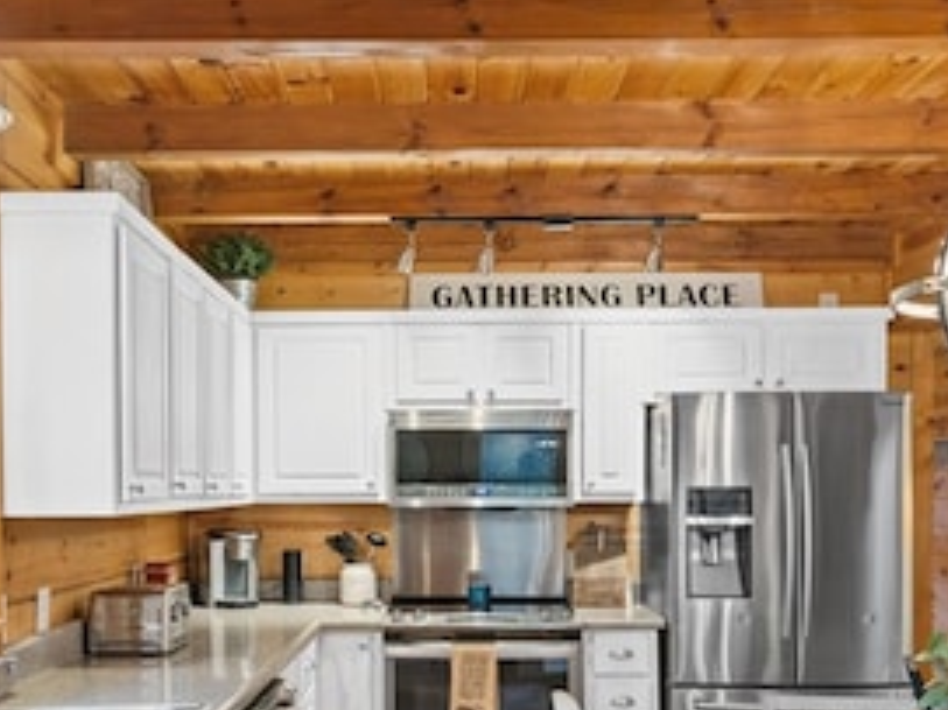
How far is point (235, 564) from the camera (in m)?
4.863
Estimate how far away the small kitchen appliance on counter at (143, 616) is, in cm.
357.2
